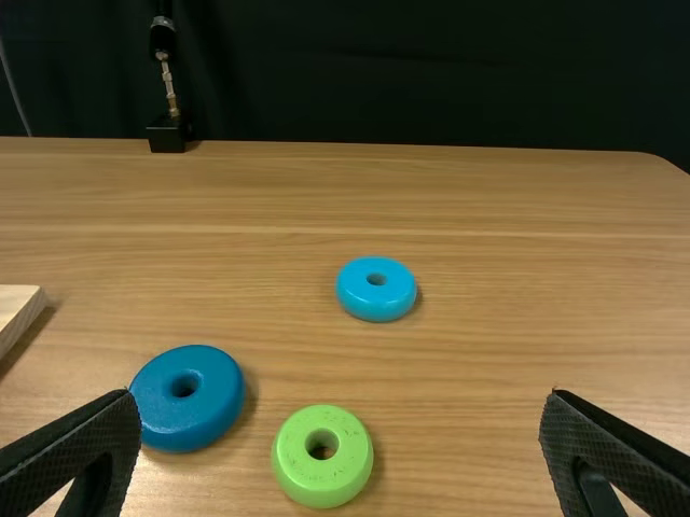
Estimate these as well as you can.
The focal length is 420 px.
The surface at (394, 389) is how far from the camera in centimetres?
=> about 26.9 centimetres
Between the surface at (254, 72) and the surface at (394, 389), what's the distance in centimetres?
=> about 55.6 centimetres
How far do you reckon the surface at (607, 210) is from the surface at (237, 387) in centimetres?
=> about 43.9 centimetres
From the camera, how far is the surface at (237, 387) in centimetres?
=> about 24.6 centimetres
What's nearer the camera in this picture, the surface at (602, 372) or the surface at (607, 210)?
=> the surface at (602, 372)
Report the depth value at the surface at (254, 72). [centimetres]
=> about 64.6 centimetres
As seen in the photo, which lies farther from the camera: the surface at (421, 136) or the surface at (535, 373)?
=> the surface at (421, 136)
